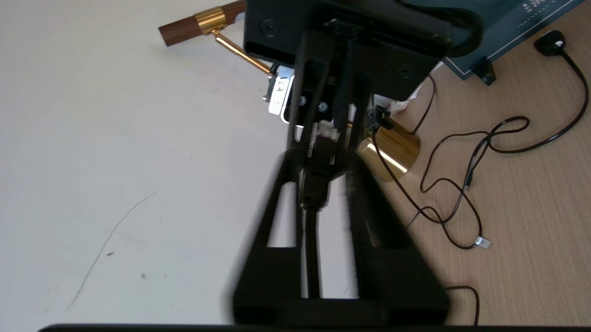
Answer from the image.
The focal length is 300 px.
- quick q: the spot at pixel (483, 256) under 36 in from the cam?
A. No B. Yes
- B
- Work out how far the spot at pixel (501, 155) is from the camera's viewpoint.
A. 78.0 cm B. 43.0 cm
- B
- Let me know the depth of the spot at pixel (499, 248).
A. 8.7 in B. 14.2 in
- B
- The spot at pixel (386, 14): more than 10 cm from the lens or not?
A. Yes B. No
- A
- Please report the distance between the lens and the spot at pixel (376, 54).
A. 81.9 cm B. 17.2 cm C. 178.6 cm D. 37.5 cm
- B
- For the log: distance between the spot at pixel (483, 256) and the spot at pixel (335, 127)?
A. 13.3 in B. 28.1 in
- A
